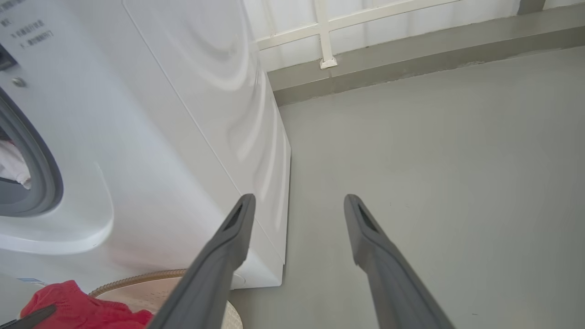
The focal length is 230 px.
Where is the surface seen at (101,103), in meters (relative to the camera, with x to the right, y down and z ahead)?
(-0.140, -0.045, 0.160)

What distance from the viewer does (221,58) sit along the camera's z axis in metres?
0.312

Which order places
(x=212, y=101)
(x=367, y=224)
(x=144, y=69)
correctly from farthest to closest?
(x=212, y=101) → (x=144, y=69) → (x=367, y=224)

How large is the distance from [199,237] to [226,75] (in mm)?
226

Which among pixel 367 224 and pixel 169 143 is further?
pixel 169 143

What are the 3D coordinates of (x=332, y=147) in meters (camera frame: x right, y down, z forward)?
(0.122, -0.049, 0.675)

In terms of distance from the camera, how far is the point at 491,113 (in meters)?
0.597

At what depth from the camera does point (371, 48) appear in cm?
96.5

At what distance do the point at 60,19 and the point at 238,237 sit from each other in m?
0.168

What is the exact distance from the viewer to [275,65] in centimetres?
100.1

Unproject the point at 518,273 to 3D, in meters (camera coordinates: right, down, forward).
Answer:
(0.356, 0.173, 0.339)

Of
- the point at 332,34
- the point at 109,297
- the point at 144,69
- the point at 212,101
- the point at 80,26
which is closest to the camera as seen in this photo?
the point at 80,26

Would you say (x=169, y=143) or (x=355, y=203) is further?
(x=169, y=143)

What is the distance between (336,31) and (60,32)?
0.995 meters

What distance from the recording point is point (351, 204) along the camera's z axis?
0.297 ft

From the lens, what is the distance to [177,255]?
33.0 centimetres

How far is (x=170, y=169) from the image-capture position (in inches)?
8.08

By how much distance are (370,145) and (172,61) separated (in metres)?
0.548

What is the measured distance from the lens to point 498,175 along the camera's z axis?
1.527ft

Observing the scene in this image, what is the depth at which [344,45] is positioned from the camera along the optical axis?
3.205 ft

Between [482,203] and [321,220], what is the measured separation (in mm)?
324

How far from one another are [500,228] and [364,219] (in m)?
0.477

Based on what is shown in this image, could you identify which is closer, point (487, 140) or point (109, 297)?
point (109, 297)
